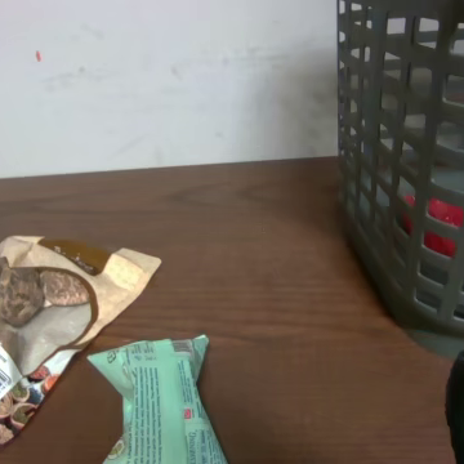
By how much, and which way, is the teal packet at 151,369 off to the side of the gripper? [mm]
Left by 24 millimetres.
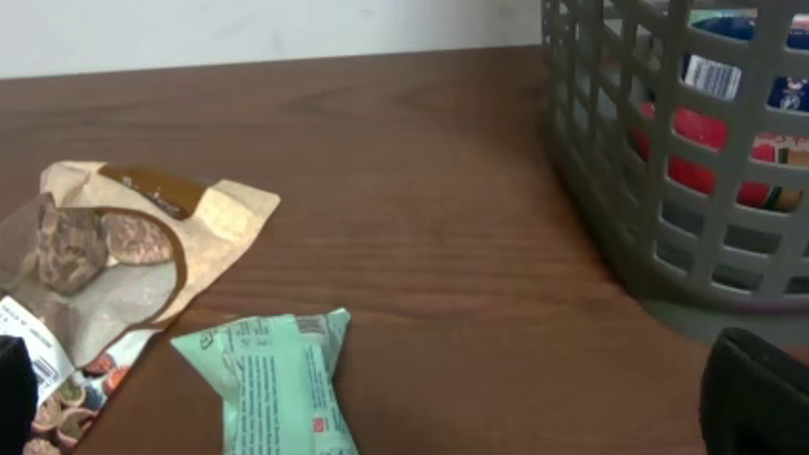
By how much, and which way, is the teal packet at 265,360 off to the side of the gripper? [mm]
Left by 24 millimetres.
